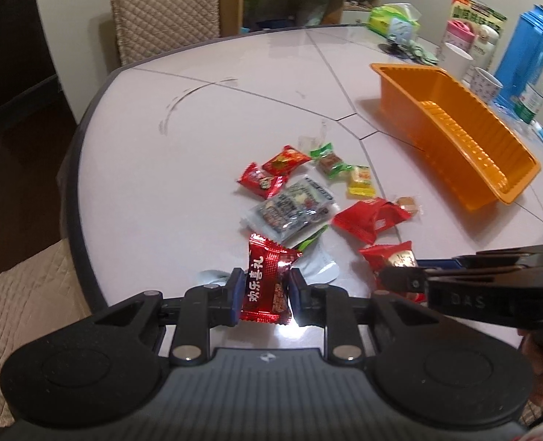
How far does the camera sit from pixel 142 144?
30.2cm

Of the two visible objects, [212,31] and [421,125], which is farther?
[212,31]

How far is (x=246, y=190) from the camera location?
27.6 cm

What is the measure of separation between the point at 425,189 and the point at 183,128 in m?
0.31

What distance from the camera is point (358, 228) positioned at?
24.1cm

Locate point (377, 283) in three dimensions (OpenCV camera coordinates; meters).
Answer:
(0.094, 0.057, 0.225)

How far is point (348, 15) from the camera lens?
107.7 centimetres

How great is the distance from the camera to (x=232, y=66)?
0.42m

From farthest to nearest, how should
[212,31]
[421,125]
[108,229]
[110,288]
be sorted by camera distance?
[212,31] > [421,125] > [108,229] > [110,288]

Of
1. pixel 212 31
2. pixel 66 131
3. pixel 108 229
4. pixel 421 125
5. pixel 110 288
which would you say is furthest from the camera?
pixel 66 131

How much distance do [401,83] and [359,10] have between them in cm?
116.6

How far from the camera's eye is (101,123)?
0.32 metres

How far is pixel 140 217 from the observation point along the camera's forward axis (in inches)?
9.79

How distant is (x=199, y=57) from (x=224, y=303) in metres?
0.49

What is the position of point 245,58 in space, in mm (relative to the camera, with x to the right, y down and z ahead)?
(-48, -300, 442)

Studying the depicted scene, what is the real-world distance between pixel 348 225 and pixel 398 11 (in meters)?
0.75

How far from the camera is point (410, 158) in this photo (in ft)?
1.08

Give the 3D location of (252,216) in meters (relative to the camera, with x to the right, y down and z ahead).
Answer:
(-0.017, -0.003, 0.238)

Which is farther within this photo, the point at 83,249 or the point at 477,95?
the point at 477,95

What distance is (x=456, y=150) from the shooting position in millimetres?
265

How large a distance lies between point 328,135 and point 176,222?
0.21 metres

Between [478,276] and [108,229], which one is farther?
[108,229]

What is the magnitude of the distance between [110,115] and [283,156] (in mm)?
270
